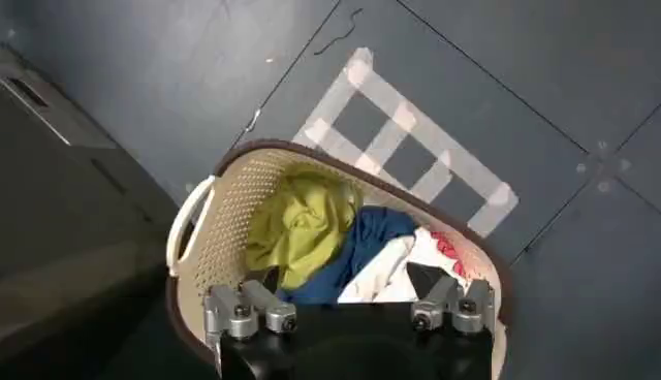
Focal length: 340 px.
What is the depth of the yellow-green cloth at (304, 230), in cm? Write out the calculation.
Actual size ~ 14.8 cm
Endpoints: (258, 207), (338, 247)
Size in pixels = sqrt((338 - 258)**2 + (247 - 207)**2) = 89 px
Depth = focal length * actual size / size in pixels = 340 * 14.8 / 89 = 56.5 cm
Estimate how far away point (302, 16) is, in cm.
60.6
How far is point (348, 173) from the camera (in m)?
0.405
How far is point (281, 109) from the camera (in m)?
0.632
